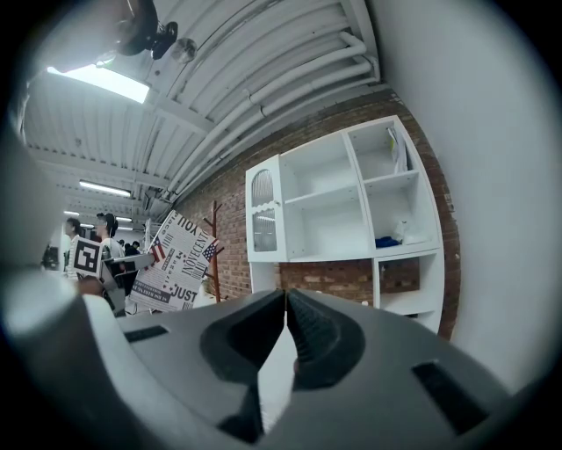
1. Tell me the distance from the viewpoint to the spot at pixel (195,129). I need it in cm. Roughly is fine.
Roughly 121 cm from the viewpoint.
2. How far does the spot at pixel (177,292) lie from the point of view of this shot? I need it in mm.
Its depth is about 266 mm.
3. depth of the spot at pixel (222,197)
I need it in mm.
Estimated at 1645 mm.
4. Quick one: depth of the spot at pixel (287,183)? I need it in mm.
It's 813 mm away.
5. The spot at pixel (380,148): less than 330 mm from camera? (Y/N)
N.
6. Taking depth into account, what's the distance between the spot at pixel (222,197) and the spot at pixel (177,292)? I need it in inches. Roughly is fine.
About 62 in apart.
